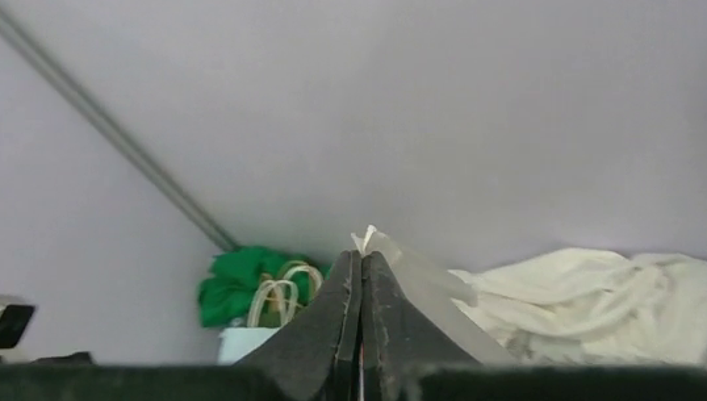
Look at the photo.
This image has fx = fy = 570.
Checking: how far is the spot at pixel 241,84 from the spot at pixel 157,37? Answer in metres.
The distance from the spot at pixel 241,84 to the spot at pixel 157,37 is 0.134 m.
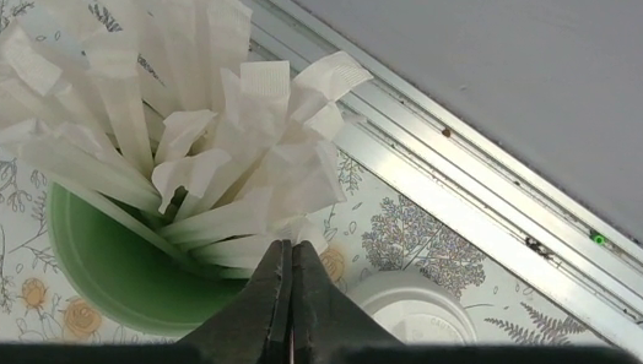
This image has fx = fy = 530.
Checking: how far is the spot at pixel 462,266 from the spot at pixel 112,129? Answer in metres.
The distance from the spot at pixel 462,266 to the spot at pixel 112,129 is 0.275 m.
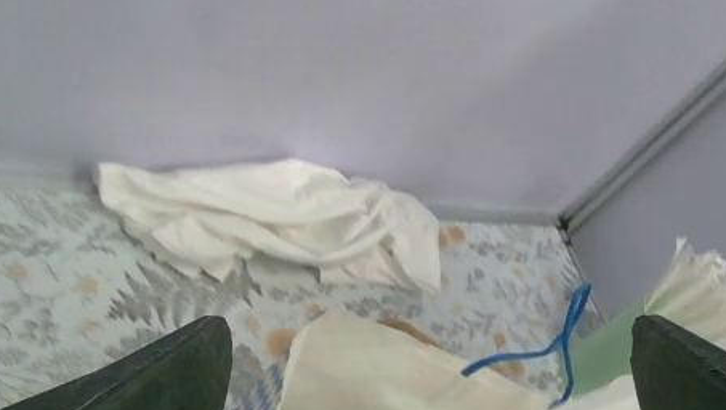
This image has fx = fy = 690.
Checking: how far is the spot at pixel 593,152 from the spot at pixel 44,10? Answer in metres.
The distance from the spot at pixel 593,152 to the spot at pixel 44,10 is 0.723 m.
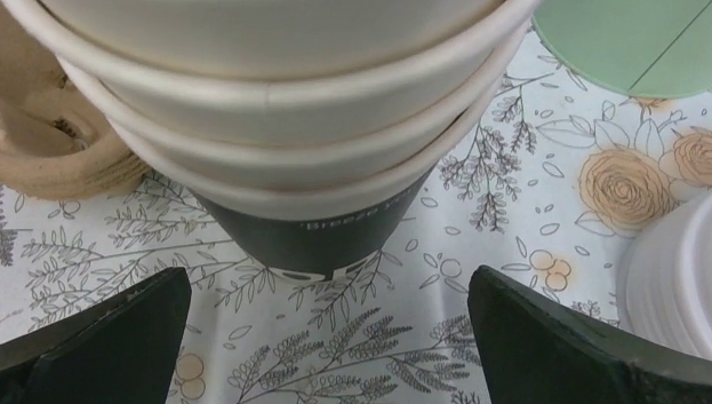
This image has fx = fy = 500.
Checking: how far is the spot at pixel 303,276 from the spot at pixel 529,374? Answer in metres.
The distance from the spot at pixel 303,276 to the spot at pixel 529,374 is 0.103 m.
